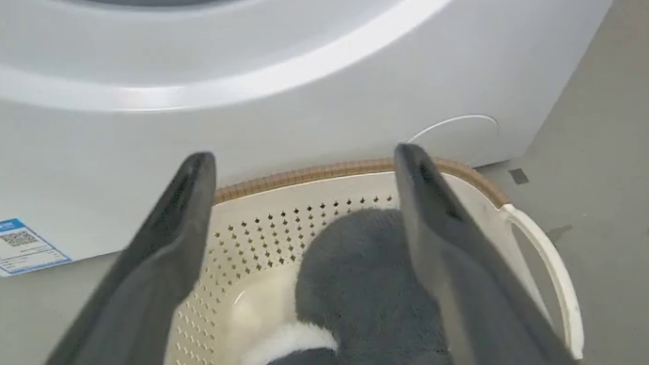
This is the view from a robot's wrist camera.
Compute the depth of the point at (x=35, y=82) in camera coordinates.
0.335 metres from the camera.

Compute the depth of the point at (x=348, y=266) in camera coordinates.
0.429 metres from the camera.

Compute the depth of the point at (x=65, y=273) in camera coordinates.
0.551 metres from the camera.

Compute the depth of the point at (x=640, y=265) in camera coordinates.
0.554 metres from the camera.

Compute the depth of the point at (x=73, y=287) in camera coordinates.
0.543 metres from the camera.

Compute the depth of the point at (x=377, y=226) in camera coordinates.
0.445 metres from the camera.

